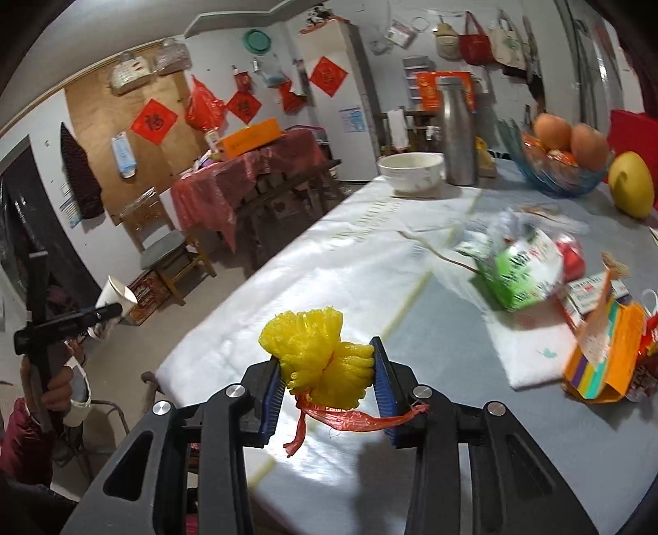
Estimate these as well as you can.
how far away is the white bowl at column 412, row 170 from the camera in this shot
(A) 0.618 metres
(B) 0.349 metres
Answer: B
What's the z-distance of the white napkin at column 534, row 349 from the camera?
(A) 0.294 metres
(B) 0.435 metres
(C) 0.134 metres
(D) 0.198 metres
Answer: C
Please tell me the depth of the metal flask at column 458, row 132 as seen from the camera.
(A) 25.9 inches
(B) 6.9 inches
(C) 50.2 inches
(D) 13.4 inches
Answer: D
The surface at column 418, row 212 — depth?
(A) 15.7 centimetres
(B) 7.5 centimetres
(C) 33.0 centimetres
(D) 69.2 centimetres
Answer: C
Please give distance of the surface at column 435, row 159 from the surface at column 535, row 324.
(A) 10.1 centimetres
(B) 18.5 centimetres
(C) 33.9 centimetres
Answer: C
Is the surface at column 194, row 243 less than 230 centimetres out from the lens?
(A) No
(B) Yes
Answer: B
